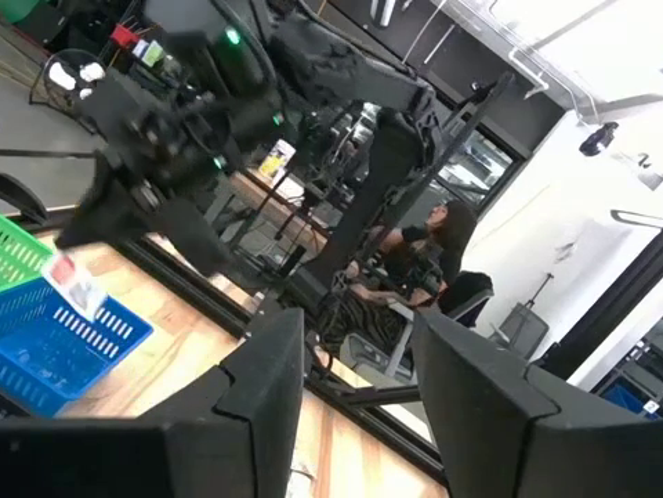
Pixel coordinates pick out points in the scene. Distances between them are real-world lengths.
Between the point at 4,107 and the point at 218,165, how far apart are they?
3.633 meters

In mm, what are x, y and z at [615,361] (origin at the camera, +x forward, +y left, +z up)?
(3644, -2299, -912)

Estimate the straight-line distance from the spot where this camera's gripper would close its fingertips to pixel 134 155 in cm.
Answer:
27.0

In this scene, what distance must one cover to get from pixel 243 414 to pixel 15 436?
2.8cm

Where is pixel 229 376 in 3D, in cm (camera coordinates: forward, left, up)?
(6.9, 1.6, -2.0)

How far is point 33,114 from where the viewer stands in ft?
10.911

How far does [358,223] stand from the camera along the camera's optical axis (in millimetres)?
641

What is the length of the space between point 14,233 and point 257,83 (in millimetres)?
321

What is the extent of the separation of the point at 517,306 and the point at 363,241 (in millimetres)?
3480

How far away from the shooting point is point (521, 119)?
12.943ft

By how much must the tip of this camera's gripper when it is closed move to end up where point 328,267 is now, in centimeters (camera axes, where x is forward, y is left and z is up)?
(55.4, 1.3, -0.7)

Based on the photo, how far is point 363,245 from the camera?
66.2cm

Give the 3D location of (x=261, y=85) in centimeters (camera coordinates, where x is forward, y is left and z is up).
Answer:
(34.6, 5.4, 12.7)

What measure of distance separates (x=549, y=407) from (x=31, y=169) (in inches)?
123.48

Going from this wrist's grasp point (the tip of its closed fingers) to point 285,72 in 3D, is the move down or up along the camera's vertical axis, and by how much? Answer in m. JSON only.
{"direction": "up", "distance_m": 0.160}

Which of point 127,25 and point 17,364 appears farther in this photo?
point 127,25

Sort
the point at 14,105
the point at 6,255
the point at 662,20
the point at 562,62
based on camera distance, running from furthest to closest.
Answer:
the point at 562,62 > the point at 14,105 > the point at 662,20 > the point at 6,255

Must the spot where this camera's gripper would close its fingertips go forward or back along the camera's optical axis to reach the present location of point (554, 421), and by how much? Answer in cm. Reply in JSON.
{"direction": "back", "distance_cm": 5.2}

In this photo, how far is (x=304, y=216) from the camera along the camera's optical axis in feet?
6.323

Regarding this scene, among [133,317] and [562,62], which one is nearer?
[133,317]

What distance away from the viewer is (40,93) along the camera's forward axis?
143.71 inches

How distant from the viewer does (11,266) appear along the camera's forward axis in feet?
1.512

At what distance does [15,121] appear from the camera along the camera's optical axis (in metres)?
3.022

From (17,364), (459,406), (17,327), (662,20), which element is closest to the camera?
(459,406)

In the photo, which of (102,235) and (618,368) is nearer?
(102,235)

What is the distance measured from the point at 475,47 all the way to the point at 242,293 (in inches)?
144.89

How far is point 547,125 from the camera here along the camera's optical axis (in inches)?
153.92
